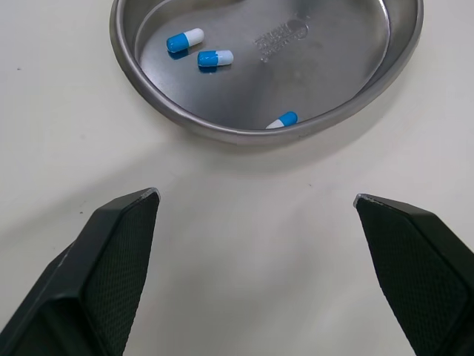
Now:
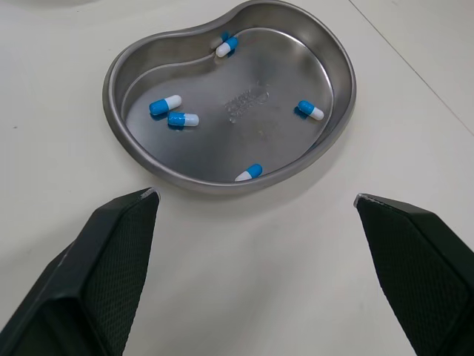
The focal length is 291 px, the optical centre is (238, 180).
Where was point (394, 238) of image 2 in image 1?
on the gripper
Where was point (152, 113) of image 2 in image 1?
[170, 51]
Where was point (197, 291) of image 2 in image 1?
[219, 253]
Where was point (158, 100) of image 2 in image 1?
[177, 34]
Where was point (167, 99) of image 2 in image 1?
[186, 33]
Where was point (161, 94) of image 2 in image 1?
[181, 28]
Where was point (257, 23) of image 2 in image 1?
out of view
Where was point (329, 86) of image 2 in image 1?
[386, 18]
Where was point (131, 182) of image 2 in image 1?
[147, 129]
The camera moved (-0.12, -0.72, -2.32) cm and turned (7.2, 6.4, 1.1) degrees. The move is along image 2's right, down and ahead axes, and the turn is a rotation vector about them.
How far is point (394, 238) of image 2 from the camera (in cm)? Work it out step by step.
In image 1: it moves with the camera, so can't triangulate
Estimated depth ≈ 7.9 cm
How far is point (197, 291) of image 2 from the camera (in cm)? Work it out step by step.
In image 1: (219, 253)
Lens distortion: small
Without the rotation = (219, 253) rotated by (-7.2, -6.4, -1.1) degrees = (186, 295)
Shift in x = 186 − 197 = -11 px
Pixels from centre = 186 − 238 = -52 px
Depth = (focal length × move right − pixels from centre × move ahead) / shift = (291 × (-0.12) − (-52) × (-2.32)) / (-11) = (-34.92 − 120.64) / (-11) = -155.56 / (-11) = 14.1 cm
